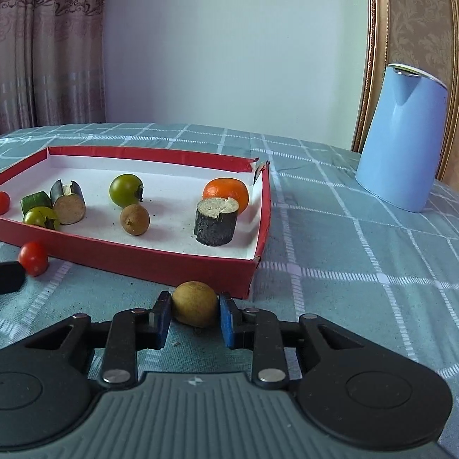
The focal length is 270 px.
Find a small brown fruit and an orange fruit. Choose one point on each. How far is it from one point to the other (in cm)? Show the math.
Small brown fruit: at (135, 219), depth ≈ 21.8 cm
Orange fruit: at (225, 188), depth ≈ 24.4 cm
Difference across the image ≈ 8.4 cm
Depth difference = 24.4 − 21.8 = 2.6 cm
Distance = √(difference across the image² + depth difference²) = √(8.4² + 2.6²) = 8.8 cm
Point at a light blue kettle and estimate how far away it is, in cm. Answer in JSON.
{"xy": [400, 158], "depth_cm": 30.3}
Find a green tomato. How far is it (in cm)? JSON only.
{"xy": [125, 190], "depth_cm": 25.0}
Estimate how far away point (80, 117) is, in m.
1.171
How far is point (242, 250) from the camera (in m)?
0.219
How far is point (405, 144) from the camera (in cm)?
29.0
